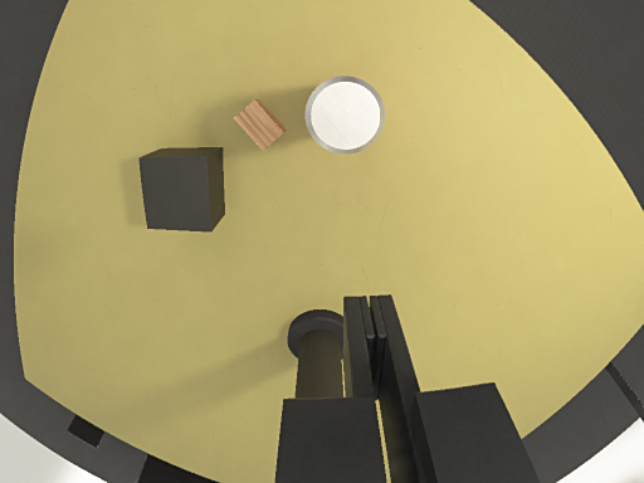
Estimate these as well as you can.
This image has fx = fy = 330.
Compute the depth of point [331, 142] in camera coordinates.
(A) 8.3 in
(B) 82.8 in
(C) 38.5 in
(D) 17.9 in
A
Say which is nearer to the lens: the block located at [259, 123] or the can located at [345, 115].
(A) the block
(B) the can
B
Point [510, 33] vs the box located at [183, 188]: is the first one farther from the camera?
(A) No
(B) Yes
B
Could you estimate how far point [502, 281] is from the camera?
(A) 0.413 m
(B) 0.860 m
A
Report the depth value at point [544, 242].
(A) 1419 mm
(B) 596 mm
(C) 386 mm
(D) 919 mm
C
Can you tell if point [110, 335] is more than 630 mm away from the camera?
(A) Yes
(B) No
B
